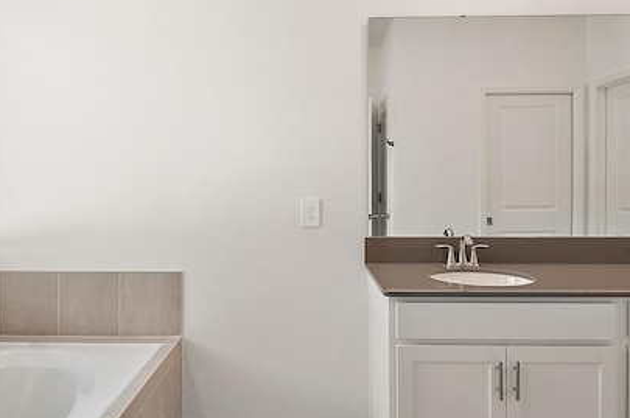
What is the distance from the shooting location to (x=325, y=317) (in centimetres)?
239

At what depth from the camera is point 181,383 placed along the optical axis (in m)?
2.36

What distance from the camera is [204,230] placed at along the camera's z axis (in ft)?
7.75

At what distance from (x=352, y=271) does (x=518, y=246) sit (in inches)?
28.1

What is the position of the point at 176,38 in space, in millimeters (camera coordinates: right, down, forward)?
(-602, -744, 2316)

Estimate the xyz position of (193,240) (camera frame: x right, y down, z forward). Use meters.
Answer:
(-0.53, 0.14, 2.36)

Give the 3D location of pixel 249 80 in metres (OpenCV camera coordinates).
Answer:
(-0.28, -0.56, 2.33)

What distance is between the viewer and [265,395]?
7.87 ft

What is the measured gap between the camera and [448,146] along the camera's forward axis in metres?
2.33

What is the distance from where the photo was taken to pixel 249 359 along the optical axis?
239 cm

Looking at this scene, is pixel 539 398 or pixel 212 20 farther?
pixel 212 20

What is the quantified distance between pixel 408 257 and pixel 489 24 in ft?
3.46

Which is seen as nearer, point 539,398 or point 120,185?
point 539,398

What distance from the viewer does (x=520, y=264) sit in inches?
92.5

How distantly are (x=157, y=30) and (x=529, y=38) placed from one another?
1595 mm

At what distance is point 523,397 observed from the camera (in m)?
1.84

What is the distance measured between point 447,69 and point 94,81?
153cm

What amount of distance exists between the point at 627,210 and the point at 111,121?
2.25m

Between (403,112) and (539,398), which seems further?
(403,112)

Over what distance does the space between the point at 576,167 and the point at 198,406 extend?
193 cm

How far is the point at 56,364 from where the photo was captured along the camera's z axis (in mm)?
2081
